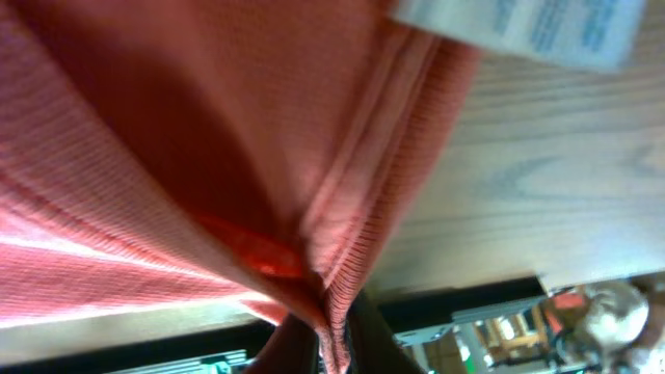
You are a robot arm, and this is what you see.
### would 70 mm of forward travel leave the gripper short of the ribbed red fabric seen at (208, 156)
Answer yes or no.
No.

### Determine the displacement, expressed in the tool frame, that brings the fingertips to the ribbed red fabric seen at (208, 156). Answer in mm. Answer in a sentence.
It's 43 mm to the left, 31 mm up and 40 mm forward in the gripper's frame.

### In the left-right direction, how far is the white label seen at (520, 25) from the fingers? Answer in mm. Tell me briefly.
Close to 60 mm to the right.

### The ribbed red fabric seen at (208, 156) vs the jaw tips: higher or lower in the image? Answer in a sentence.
The ribbed red fabric seen at (208, 156) is higher in the image.

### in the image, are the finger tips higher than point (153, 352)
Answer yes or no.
Yes.

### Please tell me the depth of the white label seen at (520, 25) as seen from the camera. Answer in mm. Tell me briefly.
Estimated at 105 mm.

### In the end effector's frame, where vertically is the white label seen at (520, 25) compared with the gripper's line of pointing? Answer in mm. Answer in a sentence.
Moving 73 mm up aligns it.

